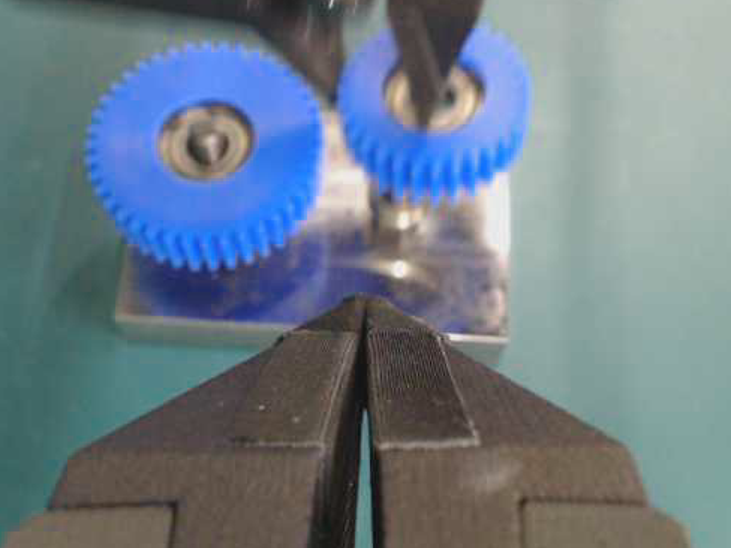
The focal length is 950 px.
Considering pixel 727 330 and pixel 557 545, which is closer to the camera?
pixel 557 545

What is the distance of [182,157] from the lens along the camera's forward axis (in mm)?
319

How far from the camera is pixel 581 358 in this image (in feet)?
1.197

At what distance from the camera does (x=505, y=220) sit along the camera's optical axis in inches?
14.43

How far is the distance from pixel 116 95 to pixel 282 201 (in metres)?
0.071

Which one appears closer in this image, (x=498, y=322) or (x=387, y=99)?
(x=387, y=99)

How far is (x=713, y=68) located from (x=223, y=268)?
23.9cm

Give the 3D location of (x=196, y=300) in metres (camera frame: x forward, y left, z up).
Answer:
(0.349, 0.061, -0.010)

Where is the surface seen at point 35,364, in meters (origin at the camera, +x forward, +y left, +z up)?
(0.360, 0.124, -0.034)

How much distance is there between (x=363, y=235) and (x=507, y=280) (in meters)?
0.057

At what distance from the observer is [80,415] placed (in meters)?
0.352

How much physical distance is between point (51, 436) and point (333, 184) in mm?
140

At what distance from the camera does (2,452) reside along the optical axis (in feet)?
1.133

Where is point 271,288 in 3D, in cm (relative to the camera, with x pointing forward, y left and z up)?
(35.2, 3.4, -0.5)

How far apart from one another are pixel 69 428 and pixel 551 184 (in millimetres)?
214

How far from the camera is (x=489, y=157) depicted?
0.271 metres

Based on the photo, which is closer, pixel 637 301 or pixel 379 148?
pixel 379 148

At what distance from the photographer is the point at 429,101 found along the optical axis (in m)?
0.259

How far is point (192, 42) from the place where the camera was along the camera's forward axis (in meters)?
0.425

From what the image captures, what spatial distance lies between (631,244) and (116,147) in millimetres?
205

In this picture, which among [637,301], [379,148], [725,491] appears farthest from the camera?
[637,301]

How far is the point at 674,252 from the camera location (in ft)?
1.265

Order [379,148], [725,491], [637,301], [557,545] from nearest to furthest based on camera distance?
[557,545] → [379,148] → [725,491] → [637,301]
